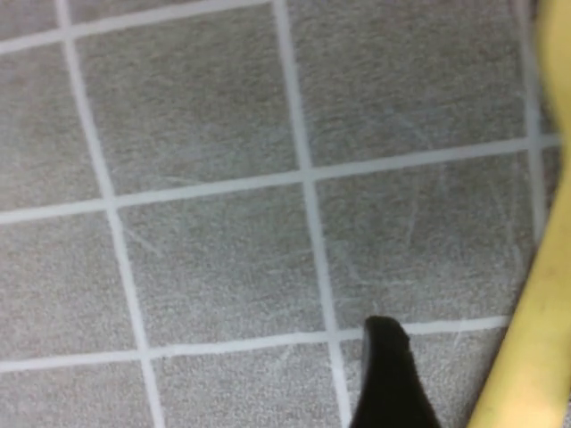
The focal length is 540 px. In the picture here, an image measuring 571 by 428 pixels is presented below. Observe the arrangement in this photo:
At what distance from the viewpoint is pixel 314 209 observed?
13.5cm

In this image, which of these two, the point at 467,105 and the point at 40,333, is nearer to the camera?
the point at 467,105

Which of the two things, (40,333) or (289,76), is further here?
(40,333)

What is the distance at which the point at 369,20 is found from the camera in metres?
0.124

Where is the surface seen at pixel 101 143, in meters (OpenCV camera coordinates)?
(-0.047, -0.020, 0.139)

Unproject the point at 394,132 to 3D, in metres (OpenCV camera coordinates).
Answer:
(0.027, -0.021, 0.128)

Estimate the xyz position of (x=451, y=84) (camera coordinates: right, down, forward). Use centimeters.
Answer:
(3.9, -3.2, 12.4)

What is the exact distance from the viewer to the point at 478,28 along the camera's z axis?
122 millimetres

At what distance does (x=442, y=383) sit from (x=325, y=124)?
2.88 inches

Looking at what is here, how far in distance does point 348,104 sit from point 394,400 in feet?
0.240

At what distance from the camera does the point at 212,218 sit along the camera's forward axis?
0.455ft

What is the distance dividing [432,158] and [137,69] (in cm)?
7.5

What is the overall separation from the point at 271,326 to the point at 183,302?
25mm

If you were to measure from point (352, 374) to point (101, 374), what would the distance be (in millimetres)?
70

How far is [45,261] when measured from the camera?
14.8 cm

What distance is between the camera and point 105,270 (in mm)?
146

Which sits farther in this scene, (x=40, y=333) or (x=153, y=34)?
(x=40, y=333)

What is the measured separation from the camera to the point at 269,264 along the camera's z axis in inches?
5.49

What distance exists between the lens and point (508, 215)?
0.421 ft

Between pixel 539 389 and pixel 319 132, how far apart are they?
0.081 m

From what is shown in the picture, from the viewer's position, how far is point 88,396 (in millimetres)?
155
